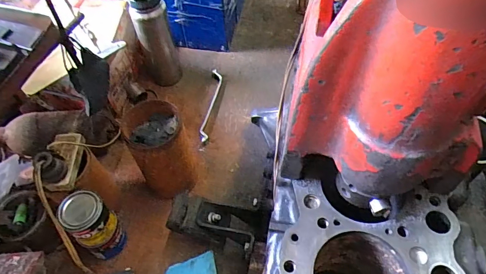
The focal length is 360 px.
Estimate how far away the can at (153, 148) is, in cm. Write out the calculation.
Opposite edges: (141, 102), (181, 193)
Physical span parallel to the image plane ~ 18.8 cm
Span in pixels = sqrt((181 - 141)**2 + (193 - 102)**2) = 99 px
Distance from the camera = focal length * physical span / span in pixels = 360 * 18.8 / 99 = 68.4 cm
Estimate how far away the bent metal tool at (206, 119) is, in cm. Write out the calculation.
Opposite edges: (218, 72), (202, 145)
Physical span parallel to the image plane ~ 18.0 cm
Span in pixels = sqrt((218 - 202)**2 + (145 - 72)**2) = 75 px
Distance from the camera = focal length * physical span / span in pixels = 360 * 18.0 / 75 = 86.4 cm
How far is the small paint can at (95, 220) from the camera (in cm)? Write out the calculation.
Opposite edges: (66, 196), (121, 252)
Physical span parallel to the image plane ~ 13.7 cm
Span in pixels = sqrt((121 - 66)**2 + (252 - 196)**2) = 78 px
Distance from the camera = focal length * physical span / span in pixels = 360 * 13.7 / 78 = 63.2 cm
